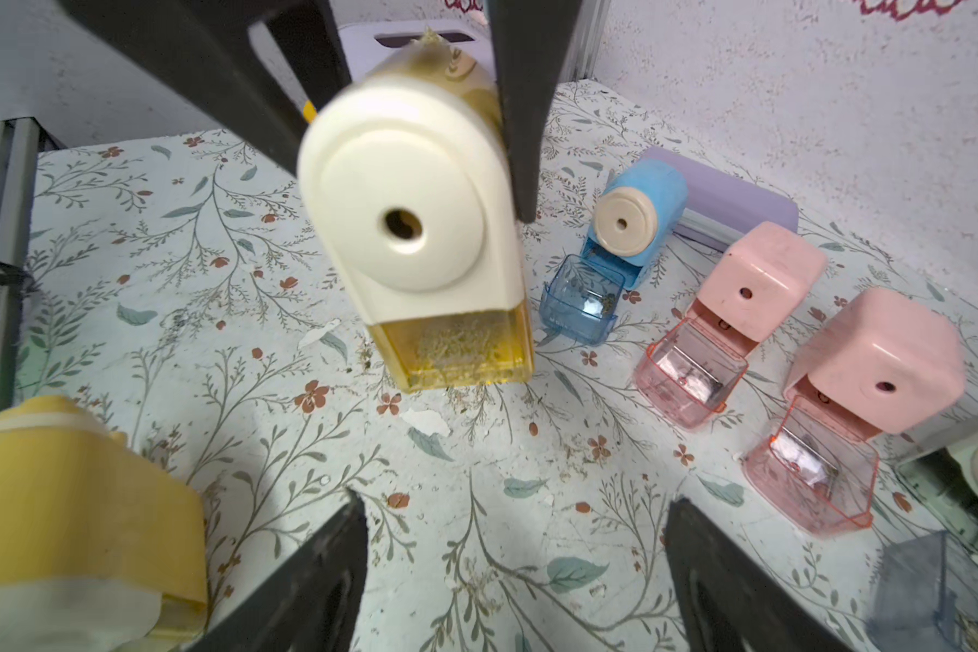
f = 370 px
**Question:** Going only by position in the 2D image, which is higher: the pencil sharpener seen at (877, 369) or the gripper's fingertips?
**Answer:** The pencil sharpener seen at (877, 369).

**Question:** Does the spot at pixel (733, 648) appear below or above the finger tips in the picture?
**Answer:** Below.

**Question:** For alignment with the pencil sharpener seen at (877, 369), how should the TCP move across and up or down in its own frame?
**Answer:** Right: 0.204 m and down: 0.030 m.

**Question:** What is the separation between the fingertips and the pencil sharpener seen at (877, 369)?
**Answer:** Roughly 0.235 m.

